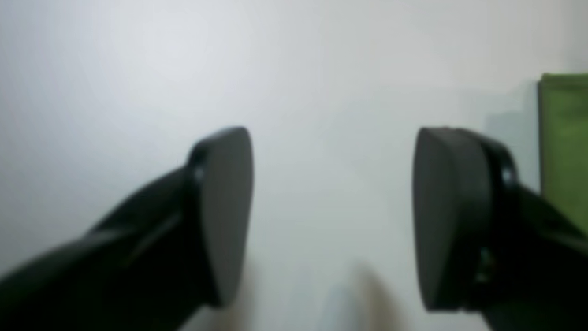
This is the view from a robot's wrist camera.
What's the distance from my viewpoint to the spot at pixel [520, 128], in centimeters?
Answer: Looks like 19.3 cm.
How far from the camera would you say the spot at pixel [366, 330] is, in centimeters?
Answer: It's 15.7 cm away.
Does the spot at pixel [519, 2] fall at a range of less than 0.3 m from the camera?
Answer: yes
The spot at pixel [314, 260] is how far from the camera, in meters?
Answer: Depth: 0.160 m.
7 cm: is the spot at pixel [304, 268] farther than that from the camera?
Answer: yes
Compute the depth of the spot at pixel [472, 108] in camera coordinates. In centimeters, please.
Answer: Looks like 19.0 cm.
